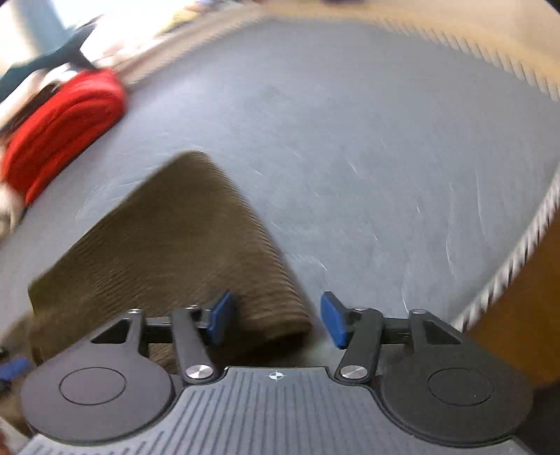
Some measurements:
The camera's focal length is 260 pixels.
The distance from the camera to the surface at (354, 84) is 40.3 cm.
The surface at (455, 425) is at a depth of 3.3 cm.
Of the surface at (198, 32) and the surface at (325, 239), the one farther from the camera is the surface at (198, 32).
